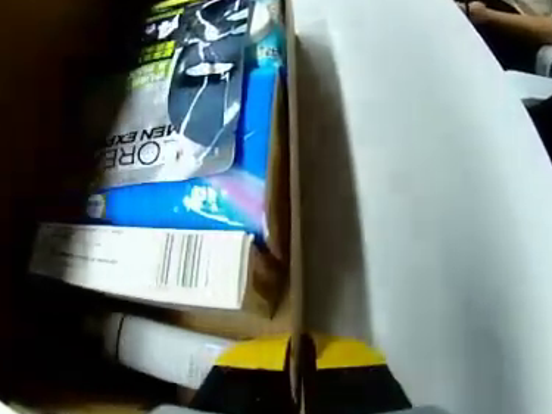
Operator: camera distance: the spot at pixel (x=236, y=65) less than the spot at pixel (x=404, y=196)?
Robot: yes
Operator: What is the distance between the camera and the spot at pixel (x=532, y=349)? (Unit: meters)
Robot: 0.128
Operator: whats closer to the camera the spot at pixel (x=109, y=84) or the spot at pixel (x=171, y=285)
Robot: spot at pixel (x=171, y=285)
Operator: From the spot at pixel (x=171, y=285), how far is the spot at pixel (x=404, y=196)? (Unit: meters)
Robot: 0.144
